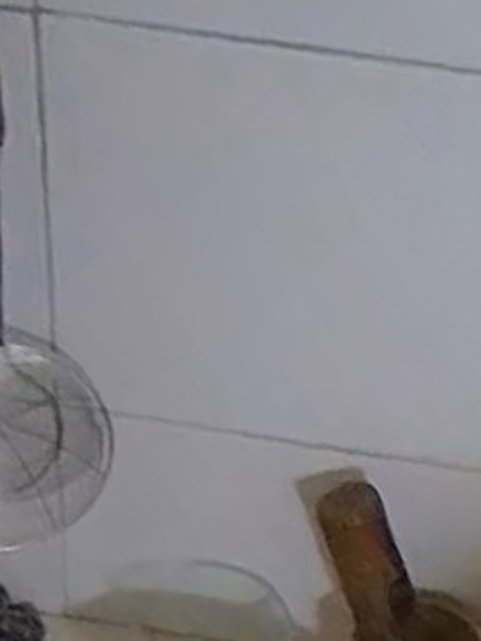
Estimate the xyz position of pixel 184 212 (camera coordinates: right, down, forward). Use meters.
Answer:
(-0.033, -0.062, 0.691)

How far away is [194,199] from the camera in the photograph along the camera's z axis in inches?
27.07

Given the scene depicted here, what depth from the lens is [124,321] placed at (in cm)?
72.4

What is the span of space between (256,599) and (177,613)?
62mm

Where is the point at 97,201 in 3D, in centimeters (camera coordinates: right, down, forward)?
(-7.9, -6.5, 66.4)

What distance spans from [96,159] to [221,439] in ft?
0.681

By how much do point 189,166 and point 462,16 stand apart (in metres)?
0.260

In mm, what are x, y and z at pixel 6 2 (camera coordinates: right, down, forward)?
(-109, -146, 571)

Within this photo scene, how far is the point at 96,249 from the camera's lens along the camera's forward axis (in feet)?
2.251

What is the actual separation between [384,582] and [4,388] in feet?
0.863

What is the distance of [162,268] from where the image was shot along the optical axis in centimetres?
71.1

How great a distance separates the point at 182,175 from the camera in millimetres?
671

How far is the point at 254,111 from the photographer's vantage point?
64.6cm

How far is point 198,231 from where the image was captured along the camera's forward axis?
70.4 centimetres

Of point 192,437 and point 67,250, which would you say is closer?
point 67,250

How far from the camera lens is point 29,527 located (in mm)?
789

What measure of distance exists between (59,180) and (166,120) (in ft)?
0.217

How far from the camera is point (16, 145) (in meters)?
0.602

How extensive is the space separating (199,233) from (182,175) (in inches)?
1.79
